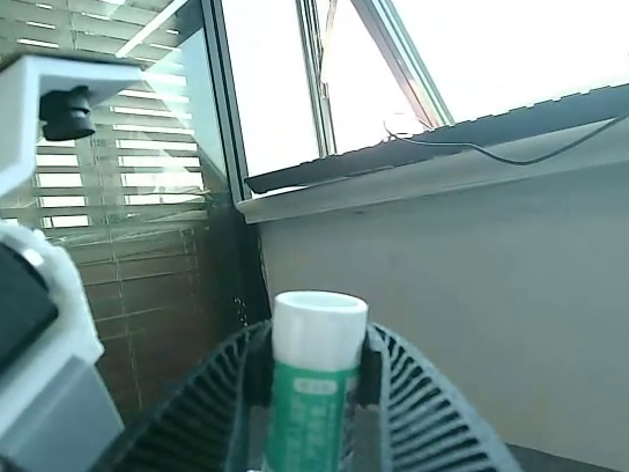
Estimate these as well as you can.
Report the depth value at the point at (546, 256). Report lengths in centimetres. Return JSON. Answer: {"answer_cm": 41}
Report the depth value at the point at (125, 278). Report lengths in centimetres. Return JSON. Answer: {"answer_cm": 66}
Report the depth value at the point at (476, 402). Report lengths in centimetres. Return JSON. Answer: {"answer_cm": 49}
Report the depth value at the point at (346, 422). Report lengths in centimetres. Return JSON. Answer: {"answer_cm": 11}
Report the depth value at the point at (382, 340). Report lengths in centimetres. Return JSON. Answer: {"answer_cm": 11}
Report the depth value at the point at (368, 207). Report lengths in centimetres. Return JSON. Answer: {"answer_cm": 56}
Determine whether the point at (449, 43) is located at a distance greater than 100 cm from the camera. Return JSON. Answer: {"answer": false}
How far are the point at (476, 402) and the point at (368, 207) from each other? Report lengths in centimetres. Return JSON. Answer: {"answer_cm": 22}
